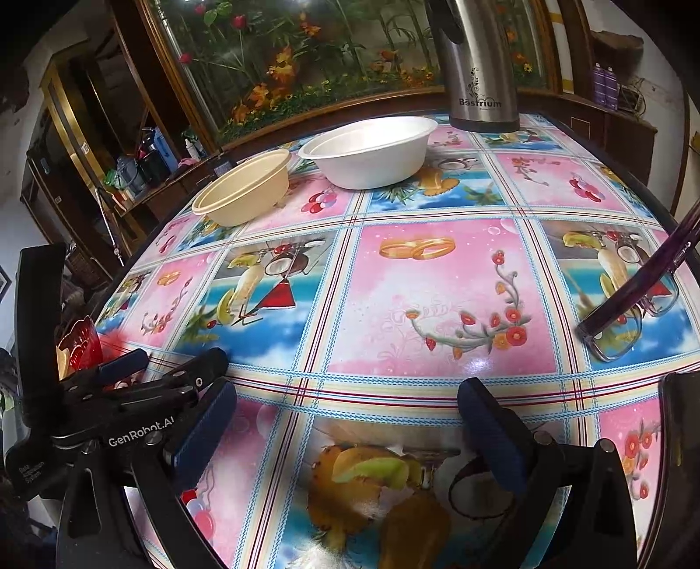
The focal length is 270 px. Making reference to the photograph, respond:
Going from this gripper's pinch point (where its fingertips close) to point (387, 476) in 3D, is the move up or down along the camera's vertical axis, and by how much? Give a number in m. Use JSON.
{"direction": "down", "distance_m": 0.039}

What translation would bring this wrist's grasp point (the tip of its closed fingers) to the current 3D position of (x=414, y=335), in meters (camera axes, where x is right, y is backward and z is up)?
(0.036, -0.012, 0.018)

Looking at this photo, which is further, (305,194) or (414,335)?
(305,194)

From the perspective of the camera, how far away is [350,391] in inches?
5.16

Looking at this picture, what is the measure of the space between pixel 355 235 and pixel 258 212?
144 millimetres

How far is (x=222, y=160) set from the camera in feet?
1.602

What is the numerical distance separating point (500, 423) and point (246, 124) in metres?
1.543

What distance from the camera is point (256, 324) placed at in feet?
0.601

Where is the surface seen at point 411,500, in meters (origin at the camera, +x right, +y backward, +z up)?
(0.028, -0.088, -0.083)

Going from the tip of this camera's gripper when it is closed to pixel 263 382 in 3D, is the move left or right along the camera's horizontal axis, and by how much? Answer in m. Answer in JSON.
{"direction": "left", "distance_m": 0.050}

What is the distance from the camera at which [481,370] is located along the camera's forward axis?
11.6 centimetres

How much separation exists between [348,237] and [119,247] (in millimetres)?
2354

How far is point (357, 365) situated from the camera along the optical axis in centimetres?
14.0

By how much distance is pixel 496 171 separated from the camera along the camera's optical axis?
229 millimetres

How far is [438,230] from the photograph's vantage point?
189mm

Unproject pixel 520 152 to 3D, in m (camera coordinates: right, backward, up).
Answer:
(0.221, -0.248, 0.190)

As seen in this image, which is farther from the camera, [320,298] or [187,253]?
[187,253]

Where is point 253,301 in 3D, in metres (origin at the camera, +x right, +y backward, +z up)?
(-0.072, -0.201, 0.001)

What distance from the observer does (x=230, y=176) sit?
0.346 meters

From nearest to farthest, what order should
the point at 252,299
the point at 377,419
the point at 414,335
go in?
the point at 377,419 < the point at 414,335 < the point at 252,299

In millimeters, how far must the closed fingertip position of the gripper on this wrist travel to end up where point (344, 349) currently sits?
22

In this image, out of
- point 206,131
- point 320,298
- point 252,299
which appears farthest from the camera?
point 206,131

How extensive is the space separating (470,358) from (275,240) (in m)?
0.201

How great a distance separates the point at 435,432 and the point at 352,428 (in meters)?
0.039

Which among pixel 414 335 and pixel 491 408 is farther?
pixel 414 335

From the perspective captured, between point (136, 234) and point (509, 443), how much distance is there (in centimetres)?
249.9

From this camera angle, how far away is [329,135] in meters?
0.292
